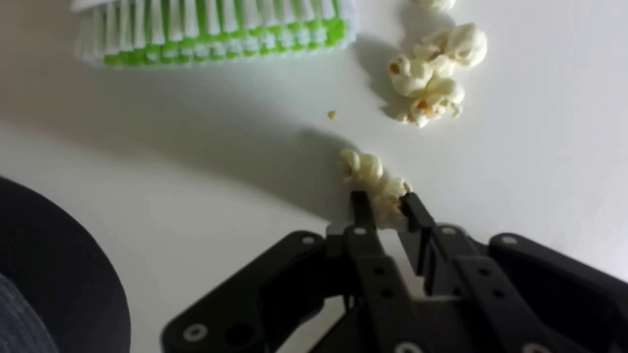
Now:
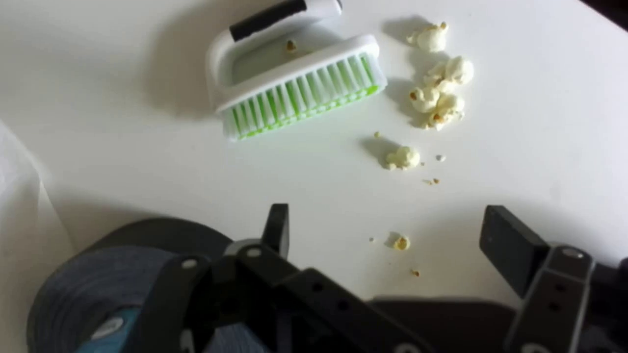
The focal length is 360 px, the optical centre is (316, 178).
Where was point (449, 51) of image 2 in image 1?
[456, 16]
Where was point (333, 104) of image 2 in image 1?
[270, 40]
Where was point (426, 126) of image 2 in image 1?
[404, 118]
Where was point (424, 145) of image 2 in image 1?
[394, 146]
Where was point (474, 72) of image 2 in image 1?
[486, 51]
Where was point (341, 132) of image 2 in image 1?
[280, 99]
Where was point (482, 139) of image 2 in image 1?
[476, 155]
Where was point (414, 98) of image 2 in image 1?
[395, 71]
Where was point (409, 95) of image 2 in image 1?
[390, 67]
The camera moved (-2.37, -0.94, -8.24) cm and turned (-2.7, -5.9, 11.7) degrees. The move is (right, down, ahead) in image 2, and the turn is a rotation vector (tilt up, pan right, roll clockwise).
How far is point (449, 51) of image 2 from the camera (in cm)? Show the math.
In image 1: (456, 16)
Lens distortion: small
With the camera's turn undone = (456, 16) rotated by (2.7, 5.9, -11.7) degrees = (464, -43)
Parallax in y = -43 - 51 = -94 px
Pixels from centre = -43 - 178 = -221 px
Depth = (focal length * move down - pixels from centre * move ahead) / parallax = (360 * (-0.94) - (-221) * (-8.24)) / (-94) = (-338.4 - 1821.04) / (-94) = -2159.44 / (-94) = 23.0 cm
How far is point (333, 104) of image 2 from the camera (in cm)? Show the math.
In image 1: (270, 40)
Lens distortion: small
With the camera's turn undone = (270, 40) rotated by (2.7, 5.9, -11.7) degrees = (278, 31)
Parallax in y = 31 - 104 = -73 px
Pixels from centre = 31 - 178 = -147 px
Depth = (focal length * move down - pixels from centre * move ahead) / parallax = (360 * (-0.94) - (-147) * (-8.24)) / (-73) = (-338.4 - 1211.28) / (-73) = -1549.68 / (-73) = 21.2 cm
